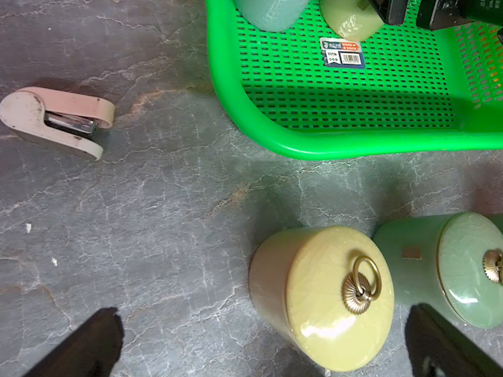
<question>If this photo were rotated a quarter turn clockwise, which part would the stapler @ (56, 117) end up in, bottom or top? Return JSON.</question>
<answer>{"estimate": "top"}</answer>
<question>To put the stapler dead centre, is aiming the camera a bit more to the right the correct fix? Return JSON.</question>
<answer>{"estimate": "no"}</answer>
